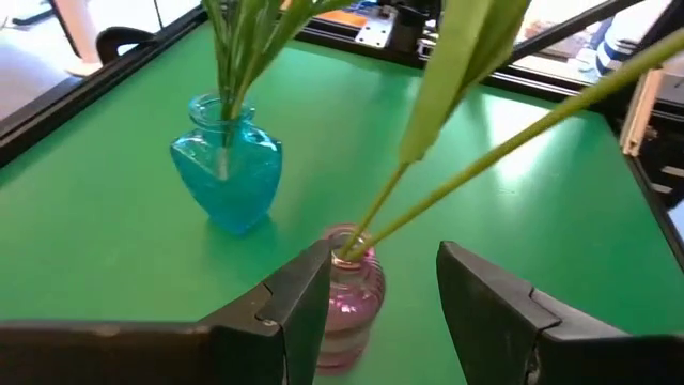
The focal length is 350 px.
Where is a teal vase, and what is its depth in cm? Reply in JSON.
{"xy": [227, 154], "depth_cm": 27.0}
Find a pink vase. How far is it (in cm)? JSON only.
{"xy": [357, 277], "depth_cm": 18.1}
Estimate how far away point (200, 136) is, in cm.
26.9
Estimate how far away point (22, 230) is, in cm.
30.4
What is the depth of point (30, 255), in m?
0.290
